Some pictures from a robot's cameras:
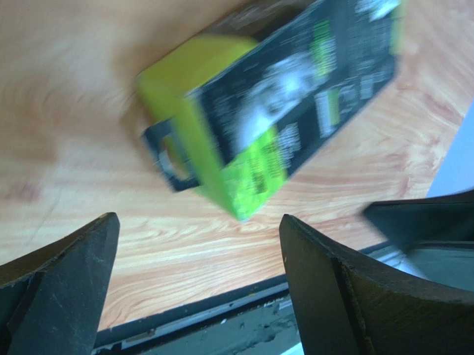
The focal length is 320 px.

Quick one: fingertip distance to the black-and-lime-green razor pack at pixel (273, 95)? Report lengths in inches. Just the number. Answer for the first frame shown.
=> 3.3
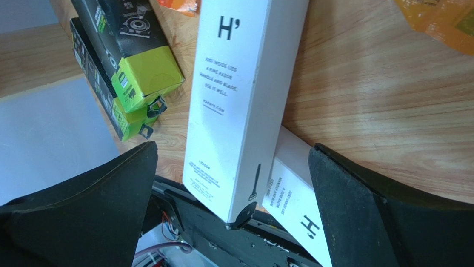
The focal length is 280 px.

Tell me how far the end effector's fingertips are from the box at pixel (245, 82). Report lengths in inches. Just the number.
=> 1.4
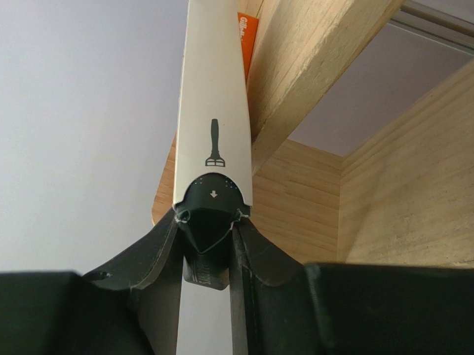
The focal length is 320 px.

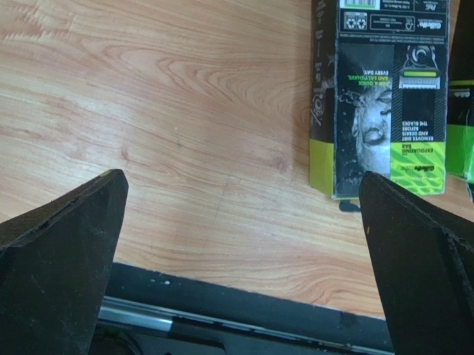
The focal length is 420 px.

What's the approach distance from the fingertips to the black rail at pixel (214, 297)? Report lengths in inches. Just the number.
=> 1.6
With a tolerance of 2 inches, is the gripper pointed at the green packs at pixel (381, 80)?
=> No
